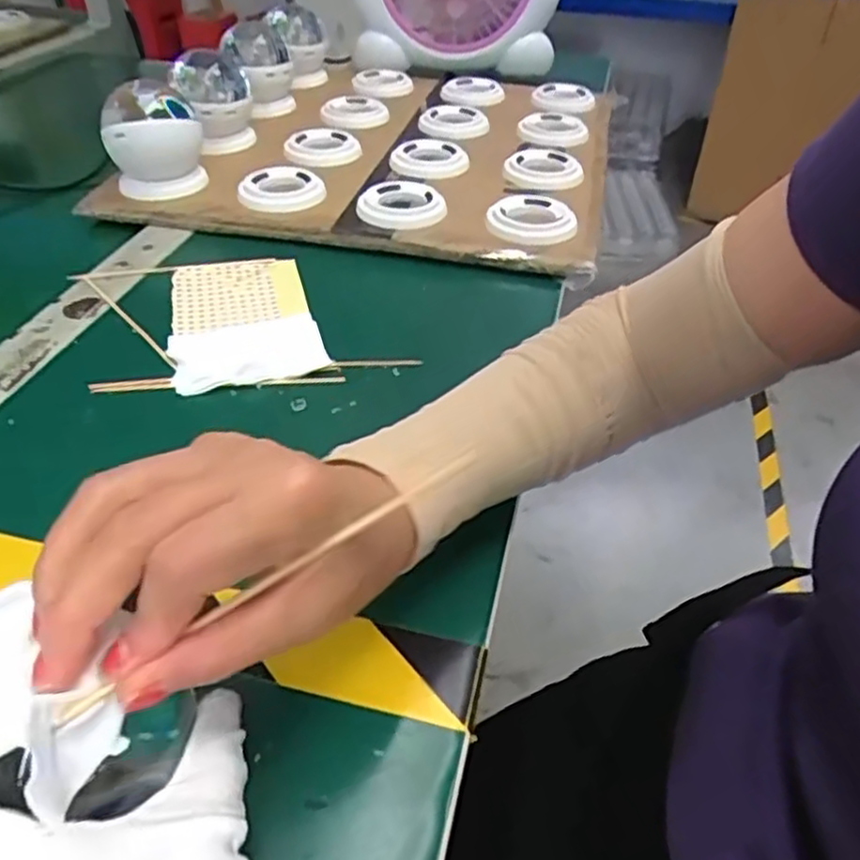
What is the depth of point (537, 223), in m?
0.58
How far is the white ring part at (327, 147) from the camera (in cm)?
69.6
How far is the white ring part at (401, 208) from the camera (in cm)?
60.1
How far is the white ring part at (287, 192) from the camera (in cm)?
61.8
